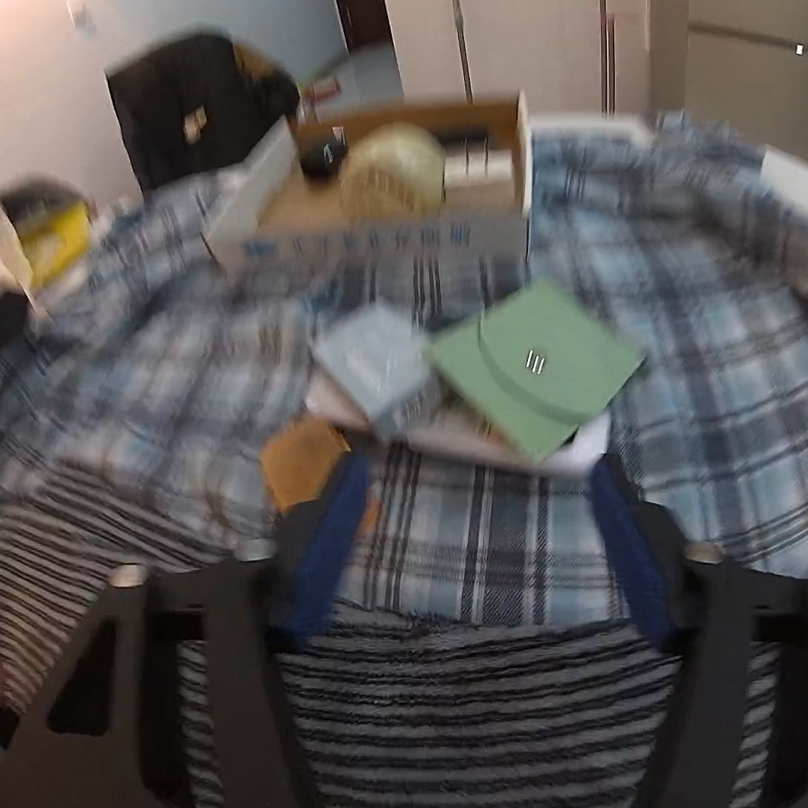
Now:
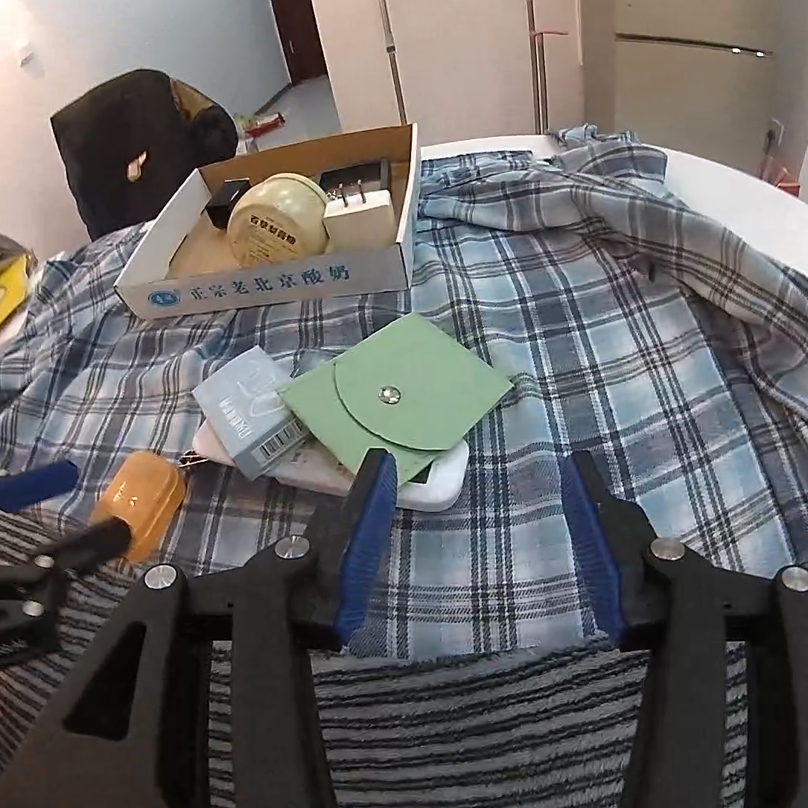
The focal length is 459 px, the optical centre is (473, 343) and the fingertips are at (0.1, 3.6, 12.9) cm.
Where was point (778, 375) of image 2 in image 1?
out of view
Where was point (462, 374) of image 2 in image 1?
[599, 345]
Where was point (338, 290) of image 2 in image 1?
[455, 254]
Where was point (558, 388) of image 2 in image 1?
[680, 366]
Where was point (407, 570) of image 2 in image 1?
[544, 538]
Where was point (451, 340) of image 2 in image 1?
[583, 312]
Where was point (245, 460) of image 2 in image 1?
[382, 419]
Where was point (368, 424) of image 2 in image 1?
[513, 389]
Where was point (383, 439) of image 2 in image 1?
[533, 404]
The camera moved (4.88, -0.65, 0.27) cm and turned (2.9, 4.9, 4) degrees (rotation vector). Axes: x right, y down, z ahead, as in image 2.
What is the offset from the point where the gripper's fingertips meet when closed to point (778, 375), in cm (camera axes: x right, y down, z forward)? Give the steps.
Match in image 1: out of view, so can't triangulate
Depth by eye ≈ 20.4 cm
Right of the camera ≈ 16.2 cm
Down from the camera ≈ 1.7 cm
Offset = (right, down, depth) - fingertips = (16.2, 1.7, 20.4) - (0.1, 3.6, 12.9) = (16.1, -1.9, 7.5) cm
Between the fingers? no
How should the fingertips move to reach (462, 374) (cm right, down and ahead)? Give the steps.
Match in image 1: (599, 345)
Lens distortion: small
Corrected for the turn = (599, 345) rotated by (-2.9, -4.9, -4) degrees = (558, 361)
Disparity in x = 558 - 462 = 96 px
Pixels from centre = 558 - 473 = 85 px
Depth = (focal length · move right - pixels from centre · move ahead) / disparity = (459 · 4.88 - 85 · 0.27) / 96 = (2239.92 - 22.95) / 96 = 2216.97 / 96 = 23.1 cm
Right of the camera = (x - centre x) · depth / focal length = (462 - 473) · 23.1 / 459 = -0.6 cm
Down from the camera = (y - centre y) · depth / focal length = (374 - 343) · 23.1 / 459 = 1.6 cm
Offset = (right, down, depth) - fingertips = (-0.6, 1.6, 23.1) - (0.1, 3.6, 12.9) = (-0.7, -2.0, 10.2) cm
Between the fingers? no
